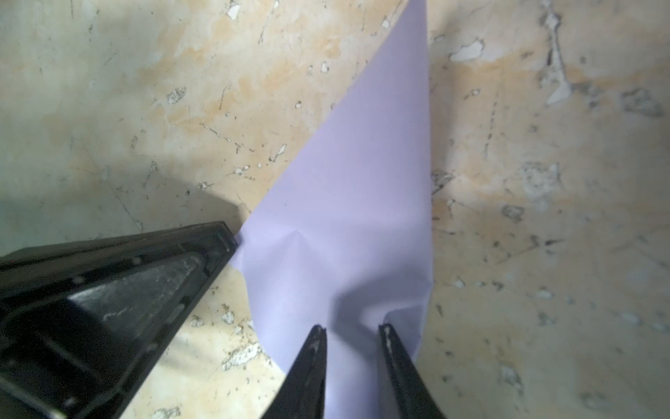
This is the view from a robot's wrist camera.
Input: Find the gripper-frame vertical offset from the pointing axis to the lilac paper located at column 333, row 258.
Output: up by 2.4 centimetres
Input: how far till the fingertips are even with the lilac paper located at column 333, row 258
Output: roughly 1.7 centimetres
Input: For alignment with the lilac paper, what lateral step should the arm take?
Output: left by 0.6 centimetres
